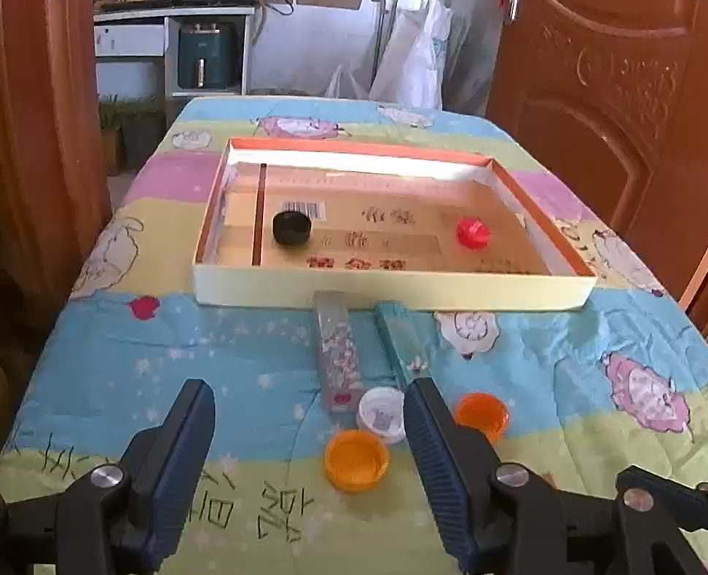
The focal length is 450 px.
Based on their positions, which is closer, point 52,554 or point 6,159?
point 52,554

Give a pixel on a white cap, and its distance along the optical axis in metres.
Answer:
(381, 414), 0.224 metres

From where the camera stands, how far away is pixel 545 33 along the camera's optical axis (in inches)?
34.78

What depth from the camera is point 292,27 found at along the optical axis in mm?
1866

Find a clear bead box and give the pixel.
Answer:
[335, 353]

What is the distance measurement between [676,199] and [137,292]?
0.774 m

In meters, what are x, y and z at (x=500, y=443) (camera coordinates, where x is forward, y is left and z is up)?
(0.227, -0.081, -0.085)

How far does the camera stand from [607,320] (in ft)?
1.080

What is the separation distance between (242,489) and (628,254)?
0.452 m

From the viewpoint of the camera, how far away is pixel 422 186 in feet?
1.490

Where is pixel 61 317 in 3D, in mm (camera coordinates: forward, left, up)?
(244, 188, -21)

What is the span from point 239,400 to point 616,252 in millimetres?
418

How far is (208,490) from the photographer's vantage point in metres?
0.182

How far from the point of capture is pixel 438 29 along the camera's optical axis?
54.81 inches

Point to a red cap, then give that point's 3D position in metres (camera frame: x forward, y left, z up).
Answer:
(473, 231), at (0.369, -0.102, 0.046)

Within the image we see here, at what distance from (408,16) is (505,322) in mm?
1660

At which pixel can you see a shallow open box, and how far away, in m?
(389, 290), 0.291 m

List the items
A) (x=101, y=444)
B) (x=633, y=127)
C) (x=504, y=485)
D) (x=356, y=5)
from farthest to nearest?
(x=356, y=5), (x=633, y=127), (x=101, y=444), (x=504, y=485)

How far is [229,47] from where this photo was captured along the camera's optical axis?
1.591 m

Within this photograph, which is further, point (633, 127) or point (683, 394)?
point (633, 127)

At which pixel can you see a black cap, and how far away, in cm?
(292, 228), 33.7 cm

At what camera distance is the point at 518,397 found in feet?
0.834
